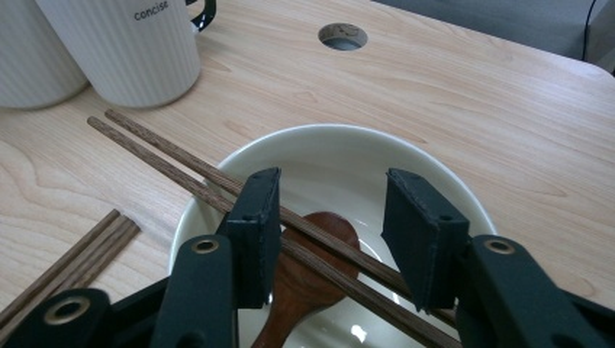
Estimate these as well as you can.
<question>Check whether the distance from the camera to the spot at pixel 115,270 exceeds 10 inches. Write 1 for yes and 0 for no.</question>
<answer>0</answer>
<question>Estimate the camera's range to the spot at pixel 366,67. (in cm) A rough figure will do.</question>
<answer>About 29 centimetres.</answer>
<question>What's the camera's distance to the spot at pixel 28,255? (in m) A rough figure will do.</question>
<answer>Somewhere near 0.18 metres.</answer>
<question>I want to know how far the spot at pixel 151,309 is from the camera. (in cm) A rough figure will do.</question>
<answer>I'd say 6 centimetres.</answer>
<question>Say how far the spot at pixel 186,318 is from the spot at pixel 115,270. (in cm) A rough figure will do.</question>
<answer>They're about 16 centimetres apart.</answer>
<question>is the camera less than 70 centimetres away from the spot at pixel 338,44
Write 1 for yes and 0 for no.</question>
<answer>1</answer>
